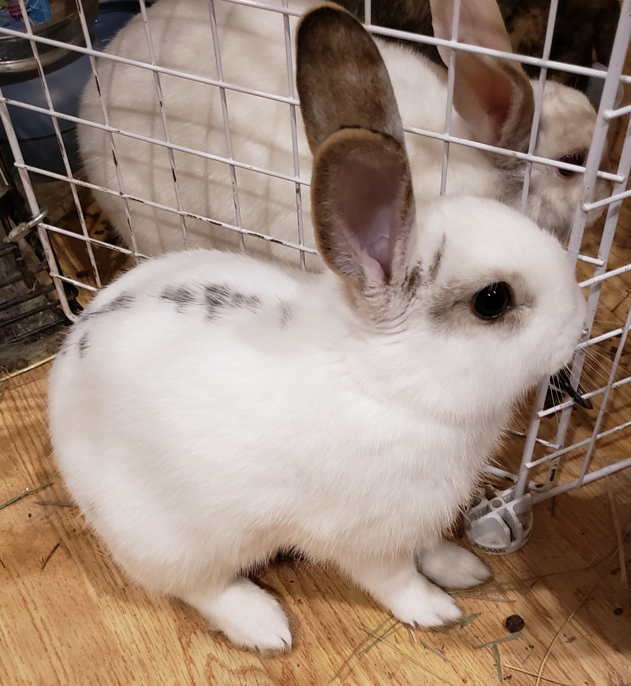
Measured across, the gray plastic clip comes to 41 mm.
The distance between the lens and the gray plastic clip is 627 mm.
